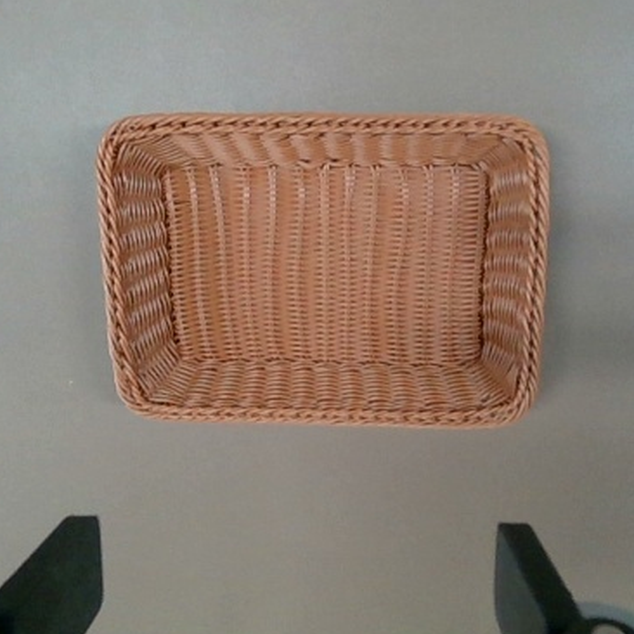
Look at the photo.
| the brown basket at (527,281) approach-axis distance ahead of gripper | 363mm |
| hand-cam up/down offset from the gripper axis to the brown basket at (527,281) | Up by 49mm |
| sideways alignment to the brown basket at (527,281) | Right by 154mm |
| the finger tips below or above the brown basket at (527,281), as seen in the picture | Below |
